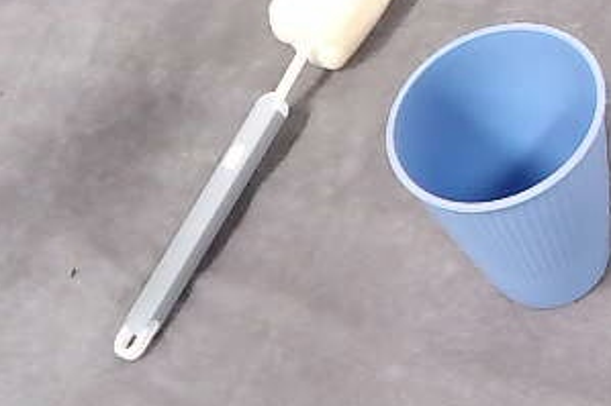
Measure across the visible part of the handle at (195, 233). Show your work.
Actual size ≈ 16.4 cm
Opposite edges: (121, 358), (277, 97)
Size in the image = sqrt((277 - 121)^2 + (358 - 97)^2) = 304 px
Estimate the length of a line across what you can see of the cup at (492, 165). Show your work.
Actual size ≈ 7.8 cm
Opposite edges: (394, 169), (608, 162)
Size in the image = sqrt((608 - 394)^2 + (169 - 162)^2) = 214 px
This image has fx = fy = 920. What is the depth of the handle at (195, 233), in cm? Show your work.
Distance from the camera = focal length * actual size / size in the image = 920 * 16.4 / 304 = 49.6 cm
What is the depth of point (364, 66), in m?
0.518
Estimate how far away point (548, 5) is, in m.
0.492
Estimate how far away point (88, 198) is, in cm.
54.9
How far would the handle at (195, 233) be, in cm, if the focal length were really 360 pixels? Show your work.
Distance from the camera = focal length * actual size / size in the image = 360 * 16.4 / 304 = 19.4 cm
